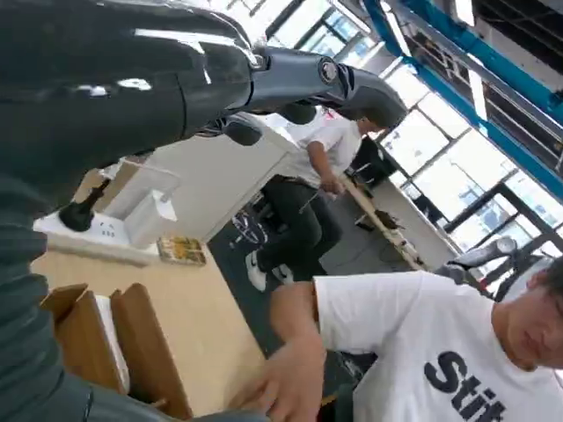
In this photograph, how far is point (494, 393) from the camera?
2.167 feet

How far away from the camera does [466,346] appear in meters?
0.699

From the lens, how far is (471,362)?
68.5cm

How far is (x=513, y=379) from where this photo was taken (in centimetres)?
66.1

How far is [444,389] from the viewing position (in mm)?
677
